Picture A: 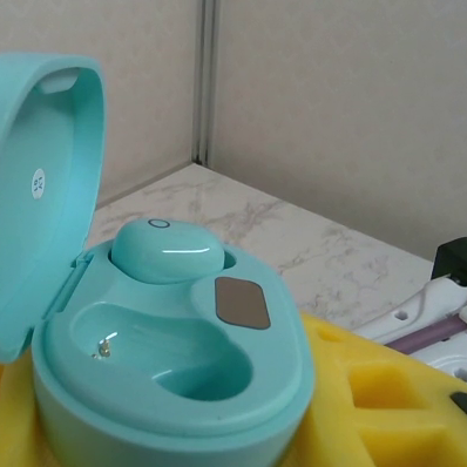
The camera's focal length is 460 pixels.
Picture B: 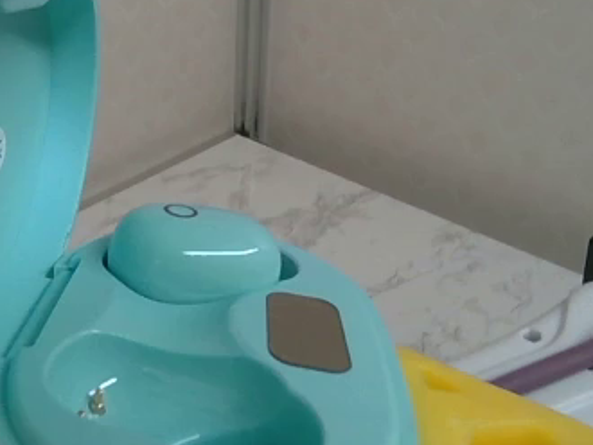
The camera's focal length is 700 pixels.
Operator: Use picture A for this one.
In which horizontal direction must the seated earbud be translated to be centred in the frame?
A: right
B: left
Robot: A
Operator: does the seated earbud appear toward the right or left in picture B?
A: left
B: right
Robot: A
